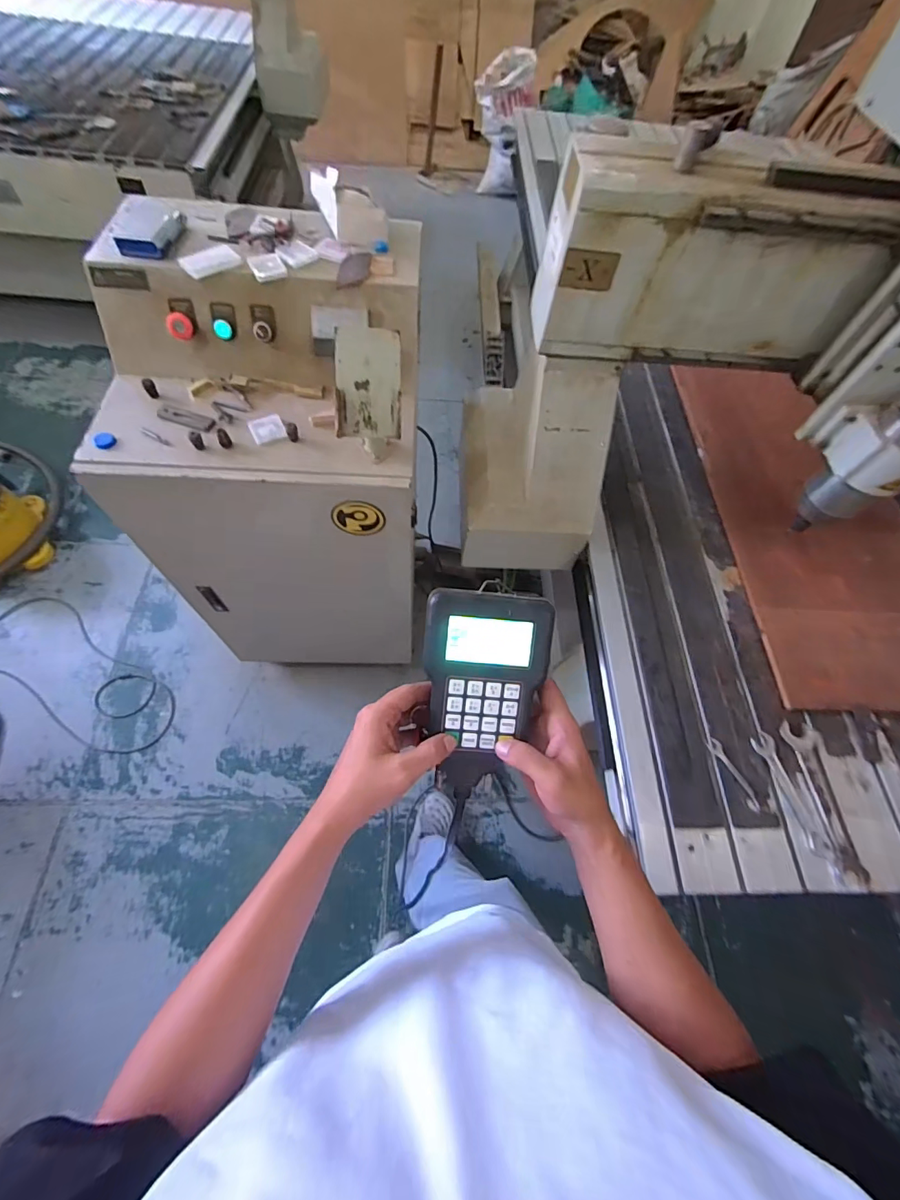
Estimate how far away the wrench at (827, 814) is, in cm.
77.3
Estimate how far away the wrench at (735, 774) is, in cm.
78.1
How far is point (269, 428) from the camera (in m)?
0.799
